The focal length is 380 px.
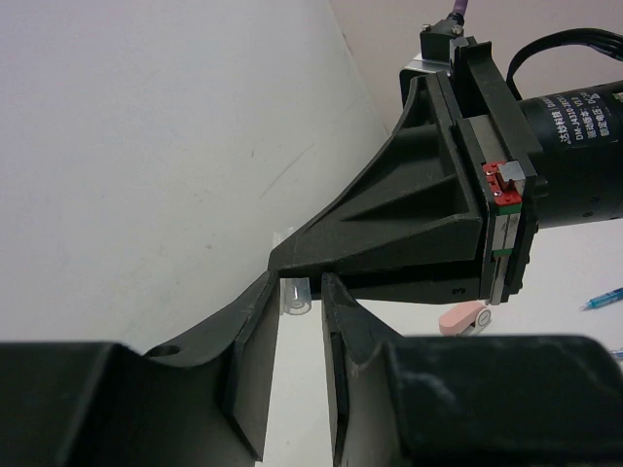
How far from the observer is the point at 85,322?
52.0cm

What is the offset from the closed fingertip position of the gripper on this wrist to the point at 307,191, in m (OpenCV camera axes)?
(-0.008, -0.111, 0.611)

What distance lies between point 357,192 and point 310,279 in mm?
43

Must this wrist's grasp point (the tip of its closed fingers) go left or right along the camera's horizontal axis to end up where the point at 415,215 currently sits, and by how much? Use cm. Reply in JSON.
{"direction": "right", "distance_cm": 4.5}

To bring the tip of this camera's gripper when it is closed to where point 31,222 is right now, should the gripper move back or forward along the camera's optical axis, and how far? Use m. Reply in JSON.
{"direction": "forward", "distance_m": 0.322}

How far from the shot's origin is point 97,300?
1.732 ft

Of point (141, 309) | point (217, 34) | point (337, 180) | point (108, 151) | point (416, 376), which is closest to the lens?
point (416, 376)

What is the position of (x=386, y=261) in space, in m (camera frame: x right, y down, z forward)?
(0.026, 0.008, 0.138)

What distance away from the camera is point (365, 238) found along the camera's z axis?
0.144 metres

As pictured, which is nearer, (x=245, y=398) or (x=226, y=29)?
(x=245, y=398)

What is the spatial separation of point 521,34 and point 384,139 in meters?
0.355

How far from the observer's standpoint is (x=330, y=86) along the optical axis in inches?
30.60

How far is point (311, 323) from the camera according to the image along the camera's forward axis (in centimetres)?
58.4

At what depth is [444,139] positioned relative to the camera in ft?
0.490

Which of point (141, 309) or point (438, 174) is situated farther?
point (141, 309)

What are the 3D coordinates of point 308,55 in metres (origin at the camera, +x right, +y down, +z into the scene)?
(-0.012, -0.354, 0.733)

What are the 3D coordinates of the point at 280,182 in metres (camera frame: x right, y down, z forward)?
(-0.063, -0.106, 0.717)

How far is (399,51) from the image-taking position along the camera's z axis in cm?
74.3

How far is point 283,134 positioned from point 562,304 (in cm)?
51.8

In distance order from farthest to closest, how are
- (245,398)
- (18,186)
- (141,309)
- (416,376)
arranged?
(141,309), (18,186), (245,398), (416,376)

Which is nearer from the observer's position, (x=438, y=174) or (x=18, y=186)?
(x=438, y=174)

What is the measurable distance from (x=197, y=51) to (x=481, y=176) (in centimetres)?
58.9

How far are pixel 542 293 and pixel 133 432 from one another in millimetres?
509

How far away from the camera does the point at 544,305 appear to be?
0.439 m

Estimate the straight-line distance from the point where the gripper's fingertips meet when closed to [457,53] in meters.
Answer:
0.125

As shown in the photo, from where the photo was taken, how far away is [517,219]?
120 millimetres
